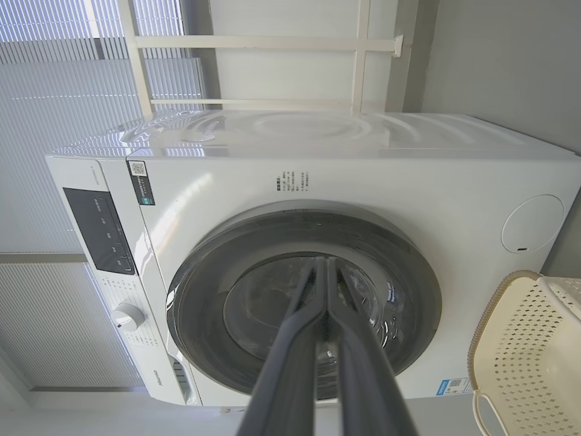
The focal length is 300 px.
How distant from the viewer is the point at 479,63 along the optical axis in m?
0.692

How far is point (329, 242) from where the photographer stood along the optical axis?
0.414m

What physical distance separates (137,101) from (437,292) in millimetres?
1231

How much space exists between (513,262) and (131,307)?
26.11 inches

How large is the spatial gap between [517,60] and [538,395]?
64.5cm

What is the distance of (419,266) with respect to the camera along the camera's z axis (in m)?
0.419

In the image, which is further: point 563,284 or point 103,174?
point 103,174

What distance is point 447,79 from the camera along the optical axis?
842mm

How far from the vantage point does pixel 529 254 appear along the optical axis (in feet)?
1.509

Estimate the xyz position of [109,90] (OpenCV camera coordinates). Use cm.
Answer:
(-68.1, -48.2, 116.7)

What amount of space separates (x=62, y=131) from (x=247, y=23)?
85.6cm

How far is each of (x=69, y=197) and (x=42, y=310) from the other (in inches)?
66.09

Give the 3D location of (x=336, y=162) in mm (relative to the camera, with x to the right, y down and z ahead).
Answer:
(63, -74, 398)

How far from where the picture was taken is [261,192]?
0.423m

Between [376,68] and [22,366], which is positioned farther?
[22,366]

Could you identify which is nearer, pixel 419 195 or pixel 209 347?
pixel 419 195

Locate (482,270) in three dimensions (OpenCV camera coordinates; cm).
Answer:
(32.8, 9.0, 47.9)

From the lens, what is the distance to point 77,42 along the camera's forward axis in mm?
1099

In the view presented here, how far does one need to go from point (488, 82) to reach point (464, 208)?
0.442m

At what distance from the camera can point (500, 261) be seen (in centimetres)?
46.9

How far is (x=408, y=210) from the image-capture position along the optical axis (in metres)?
0.428

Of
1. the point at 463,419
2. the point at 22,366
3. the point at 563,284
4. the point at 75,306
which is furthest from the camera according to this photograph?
the point at 22,366

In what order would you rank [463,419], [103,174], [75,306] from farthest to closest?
[75,306] > [463,419] > [103,174]
